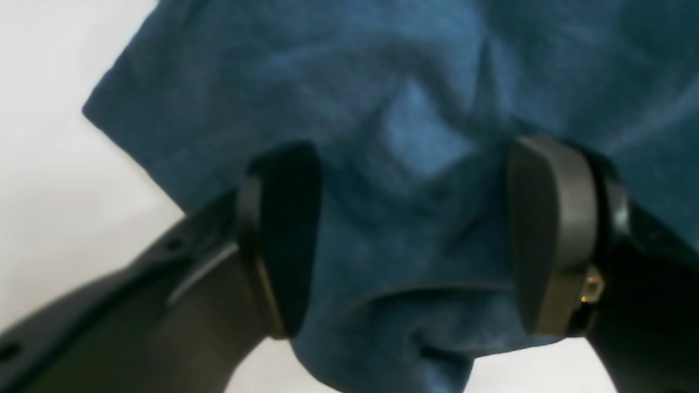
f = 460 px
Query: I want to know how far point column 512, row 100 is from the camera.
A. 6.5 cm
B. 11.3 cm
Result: B
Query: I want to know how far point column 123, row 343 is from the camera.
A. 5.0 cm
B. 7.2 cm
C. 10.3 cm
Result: B
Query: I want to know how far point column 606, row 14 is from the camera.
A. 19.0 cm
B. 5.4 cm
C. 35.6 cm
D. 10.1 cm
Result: D
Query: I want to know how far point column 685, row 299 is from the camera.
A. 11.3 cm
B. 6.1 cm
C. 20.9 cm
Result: B
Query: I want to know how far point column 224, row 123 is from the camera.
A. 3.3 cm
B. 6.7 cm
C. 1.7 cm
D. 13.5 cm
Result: D
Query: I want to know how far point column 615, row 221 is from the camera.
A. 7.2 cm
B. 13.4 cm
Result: A
